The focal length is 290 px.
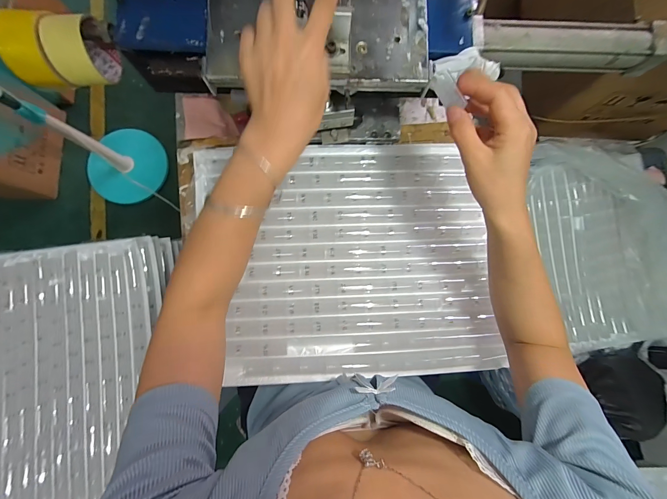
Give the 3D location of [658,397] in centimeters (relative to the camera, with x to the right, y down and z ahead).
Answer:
(66.6, 30.4, 59.7)

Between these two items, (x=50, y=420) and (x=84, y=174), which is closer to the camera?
(x=50, y=420)

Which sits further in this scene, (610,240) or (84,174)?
(84,174)

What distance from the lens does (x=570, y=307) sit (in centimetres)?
69.8

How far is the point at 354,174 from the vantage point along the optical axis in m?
0.44

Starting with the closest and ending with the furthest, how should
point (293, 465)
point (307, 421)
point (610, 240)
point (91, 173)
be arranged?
point (293, 465) < point (307, 421) < point (610, 240) < point (91, 173)

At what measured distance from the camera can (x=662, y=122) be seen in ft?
2.47

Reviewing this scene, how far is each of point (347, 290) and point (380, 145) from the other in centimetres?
22.7

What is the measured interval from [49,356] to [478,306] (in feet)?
2.38

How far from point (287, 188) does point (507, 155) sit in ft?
0.92

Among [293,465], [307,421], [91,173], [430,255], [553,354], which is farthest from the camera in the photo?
[91,173]

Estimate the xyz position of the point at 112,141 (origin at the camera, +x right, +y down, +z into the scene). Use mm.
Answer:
(-785, -384, 1032)

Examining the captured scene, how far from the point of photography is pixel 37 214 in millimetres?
1055

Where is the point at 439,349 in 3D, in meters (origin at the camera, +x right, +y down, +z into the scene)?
(0.154, 0.146, 0.424)

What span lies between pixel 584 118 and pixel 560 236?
307 mm

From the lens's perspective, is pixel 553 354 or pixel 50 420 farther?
pixel 50 420

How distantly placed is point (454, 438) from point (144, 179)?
1178mm

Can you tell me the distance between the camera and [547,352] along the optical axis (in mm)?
315

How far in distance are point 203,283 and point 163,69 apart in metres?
0.32

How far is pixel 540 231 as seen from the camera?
70.7 cm

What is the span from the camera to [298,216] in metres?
0.43

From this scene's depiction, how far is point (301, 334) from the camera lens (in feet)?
1.36

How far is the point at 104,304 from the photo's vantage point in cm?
52.7
